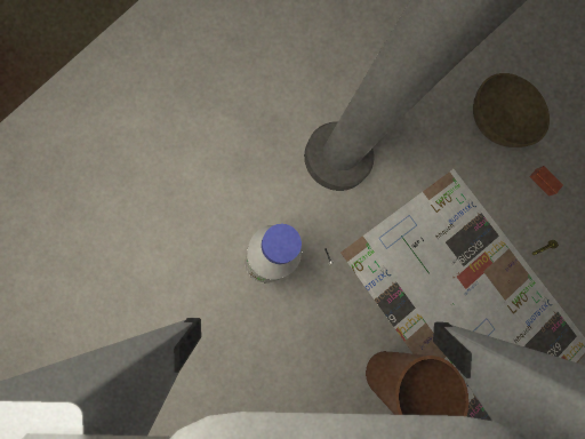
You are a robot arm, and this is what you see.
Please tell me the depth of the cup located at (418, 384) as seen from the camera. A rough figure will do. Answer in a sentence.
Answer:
Seen from the camera, the cup located at (418, 384) lies at a depth of 14 inches.
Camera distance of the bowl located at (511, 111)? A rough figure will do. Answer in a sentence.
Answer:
The distance between the lens and the bowl located at (511, 111) is 20 inches.
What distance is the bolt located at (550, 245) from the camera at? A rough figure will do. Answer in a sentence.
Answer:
The camera is separated from the bolt located at (550, 245) by 18 inches.
